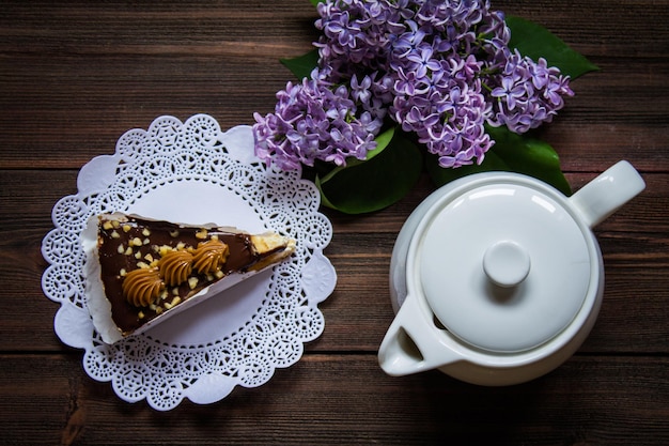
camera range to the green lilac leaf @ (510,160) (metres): 0.662
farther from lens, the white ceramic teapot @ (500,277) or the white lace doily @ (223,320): white lace doily
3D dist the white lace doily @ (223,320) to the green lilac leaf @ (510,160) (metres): 0.202
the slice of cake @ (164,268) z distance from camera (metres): 0.648
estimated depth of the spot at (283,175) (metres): 0.671
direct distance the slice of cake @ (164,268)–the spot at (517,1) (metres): 0.280
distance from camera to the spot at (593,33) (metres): 0.687
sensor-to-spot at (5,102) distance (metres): 0.693
